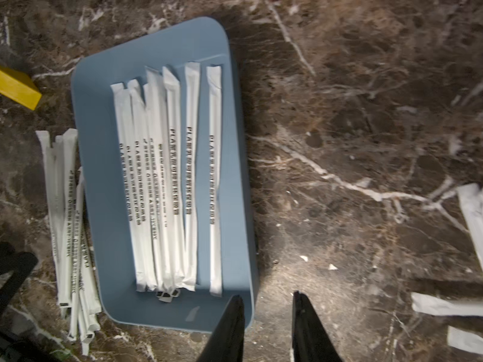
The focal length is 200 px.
Must the jaws be moved left so they line up with the yellow block at x=24, y=94?
Yes

Based on the wrist camera, what up or down move of the end effector aligns it with the yellow block at x=24, y=94 in cm? Number only. Count down as positive.
-6.8

camera to the yellow block at x=24, y=94 distance pls
I need it in cm. Number only.
28.4

